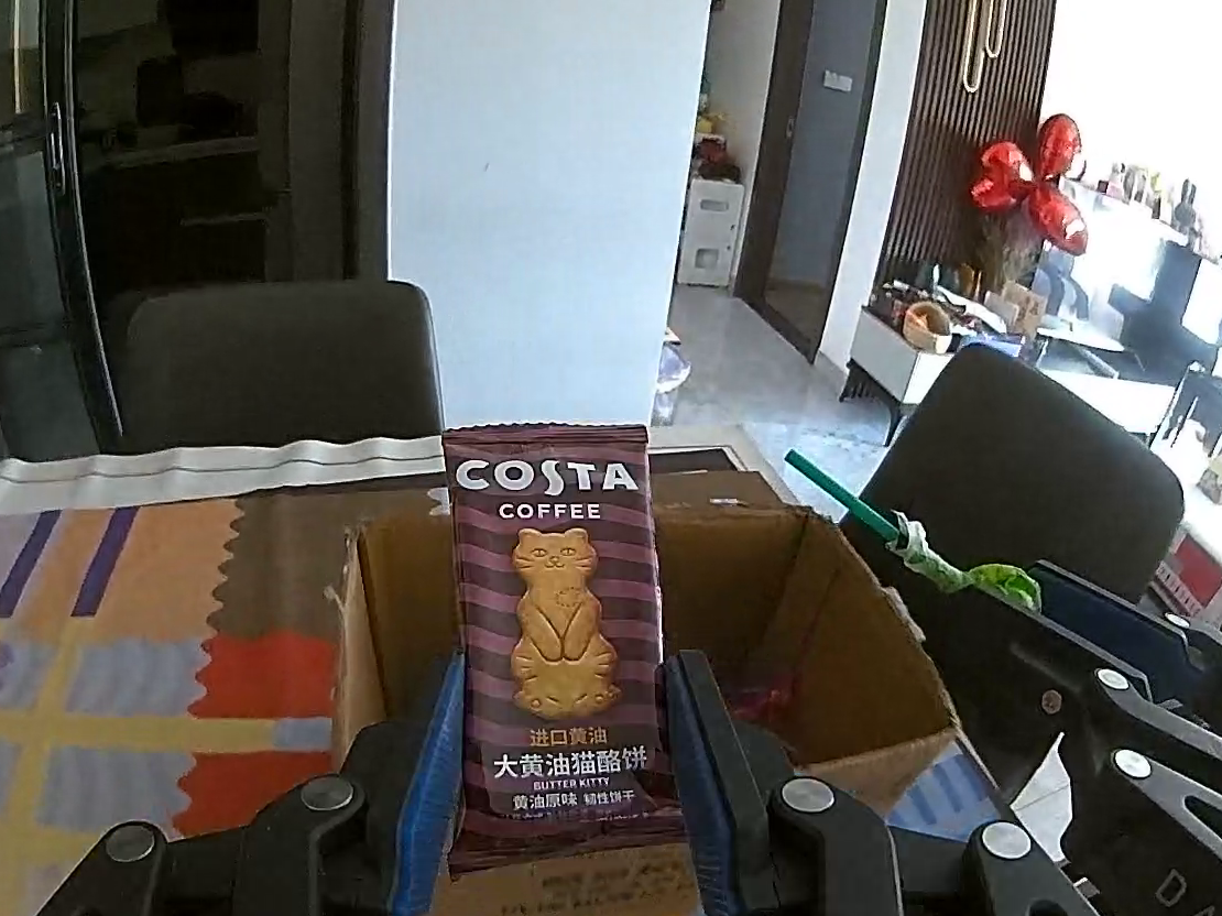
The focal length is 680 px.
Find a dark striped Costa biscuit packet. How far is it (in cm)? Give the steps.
Pixel: (552, 511)
Edge pixels: (466, 650), (661, 633)
Span in pixels = √((661 - 466)² + (650 - 633)²) = 196 px
True span ≈ 3.6 cm
Distance = focal length × true span / span in pixels = 680 × 3.6 / 196 = 12.5 cm
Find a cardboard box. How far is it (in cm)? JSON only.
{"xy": [766, 591], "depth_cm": 35.9}
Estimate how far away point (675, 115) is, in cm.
117.6
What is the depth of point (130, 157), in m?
2.466
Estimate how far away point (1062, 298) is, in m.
2.689
